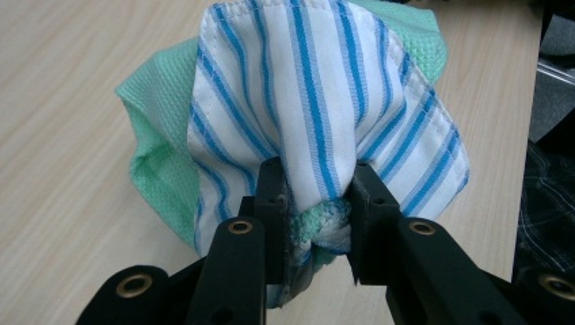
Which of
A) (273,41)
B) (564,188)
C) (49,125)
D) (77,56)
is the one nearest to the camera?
(273,41)

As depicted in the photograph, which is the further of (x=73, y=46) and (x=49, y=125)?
(x=73, y=46)

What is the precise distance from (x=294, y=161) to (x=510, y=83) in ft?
0.927

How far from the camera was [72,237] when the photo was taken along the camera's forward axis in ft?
0.624

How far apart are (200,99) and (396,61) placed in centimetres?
6.8

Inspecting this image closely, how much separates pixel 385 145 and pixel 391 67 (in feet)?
0.089

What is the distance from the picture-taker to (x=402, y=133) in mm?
107

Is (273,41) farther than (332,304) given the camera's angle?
No

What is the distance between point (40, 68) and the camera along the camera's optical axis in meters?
0.232

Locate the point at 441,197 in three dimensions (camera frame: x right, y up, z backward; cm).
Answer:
(5.5, -1.2, -10.6)

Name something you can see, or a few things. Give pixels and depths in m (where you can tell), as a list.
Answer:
- mint green cloth (159, 114)
- blue-and-white striped cloth (319, 102): 0.087 m

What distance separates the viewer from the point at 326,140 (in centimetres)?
8.8

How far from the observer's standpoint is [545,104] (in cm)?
109.4

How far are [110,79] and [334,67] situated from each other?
0.712ft

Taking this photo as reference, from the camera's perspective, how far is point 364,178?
0.294ft

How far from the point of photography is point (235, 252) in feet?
0.206

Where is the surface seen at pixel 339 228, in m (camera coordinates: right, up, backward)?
(0.016, -0.020, -0.090)

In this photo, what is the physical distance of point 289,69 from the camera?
0.288 ft
